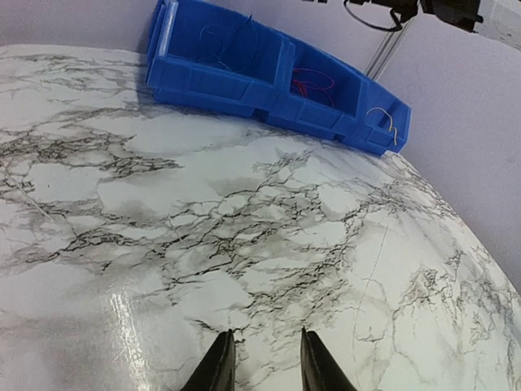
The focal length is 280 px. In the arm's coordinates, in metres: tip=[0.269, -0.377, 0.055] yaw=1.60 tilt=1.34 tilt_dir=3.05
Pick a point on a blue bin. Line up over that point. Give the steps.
Blue bin: pixel (328, 114)
Going straight down, the gripper lands at: (228, 371)
Gap right in the picture ≈ 0.098 m
Gap up in the picture ≈ 0.322 m
Picture right, in the arm's axes = (cos(yaw), sin(yaw)) = (cos(1.60), sin(1.60)) = (-0.029, 1.000)
Picture up, in the arm's axes = (-sin(yaw), cos(yaw)) = (-1.000, -0.029)
Move = gap right · picture right + gap up · picture up = 0.098 · (-0.029, 1.000) + 0.322 · (-1.000, -0.029) = (-0.325, 0.089) m
New position = tip + move = (0.269, -0.377) + (-0.325, 0.089) = (-0.056, -0.288) m
Length of the move = √((-0.325)² + 0.089²) = 0.337 m
Already lined up (within 0.02 m)? 0.337 ≥ 0.02, so no
